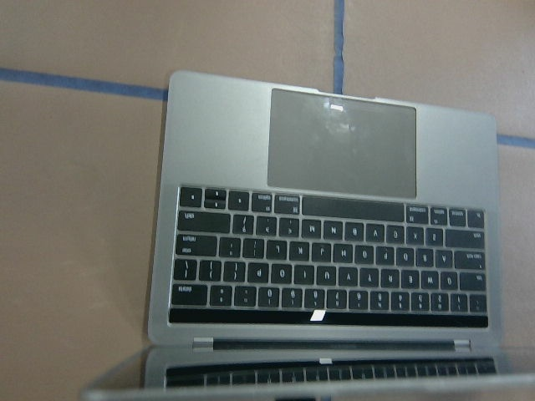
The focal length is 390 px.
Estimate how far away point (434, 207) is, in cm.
34.9
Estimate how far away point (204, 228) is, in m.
0.306
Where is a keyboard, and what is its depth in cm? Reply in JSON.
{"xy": [262, 256], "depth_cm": 31.2}
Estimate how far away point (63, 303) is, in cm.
28.7
